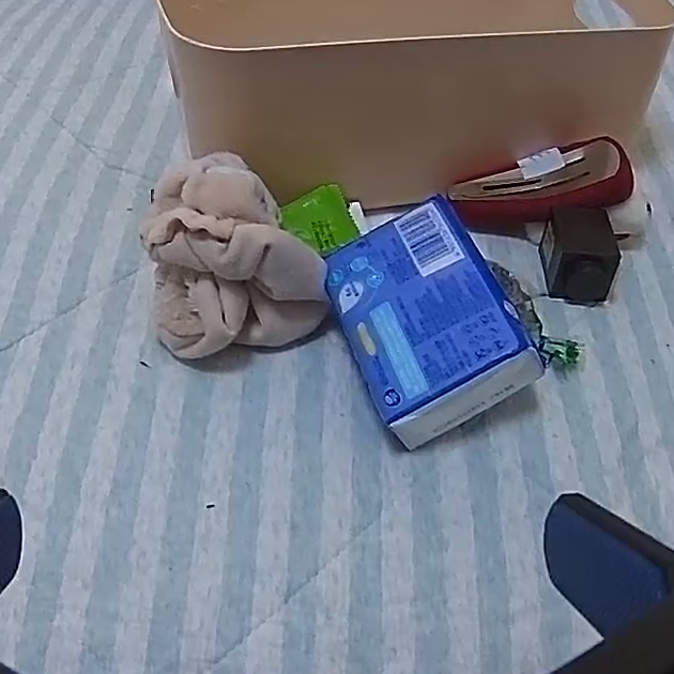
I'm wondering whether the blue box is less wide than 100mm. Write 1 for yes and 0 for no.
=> 1
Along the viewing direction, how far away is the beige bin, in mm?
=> 369
